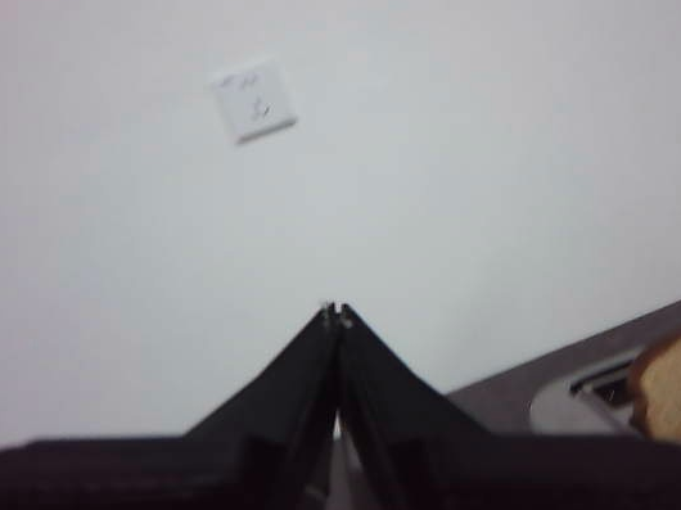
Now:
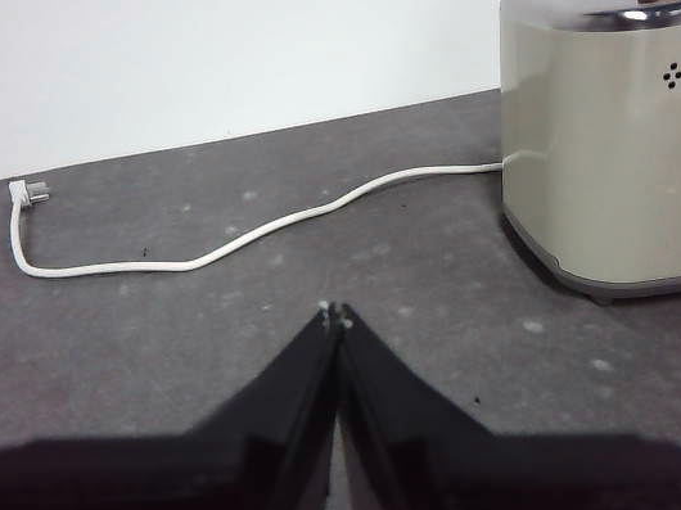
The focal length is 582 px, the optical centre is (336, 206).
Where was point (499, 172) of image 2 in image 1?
hidden
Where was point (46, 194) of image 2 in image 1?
out of view
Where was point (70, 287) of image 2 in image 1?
out of view
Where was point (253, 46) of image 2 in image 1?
hidden
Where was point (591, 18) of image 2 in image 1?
hidden
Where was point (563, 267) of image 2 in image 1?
out of view
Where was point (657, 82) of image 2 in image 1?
out of view
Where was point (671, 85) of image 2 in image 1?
out of view
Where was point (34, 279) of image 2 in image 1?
out of view
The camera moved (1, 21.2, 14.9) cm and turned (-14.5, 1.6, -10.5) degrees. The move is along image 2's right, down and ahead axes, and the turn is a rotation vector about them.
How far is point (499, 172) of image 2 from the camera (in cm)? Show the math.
Same point in image 1: hidden, so can't triangulate
Depth ≈ 55.5 cm
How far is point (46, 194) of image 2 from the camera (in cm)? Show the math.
Same point in image 1: out of view, so can't triangulate
Depth ≈ 67.0 cm
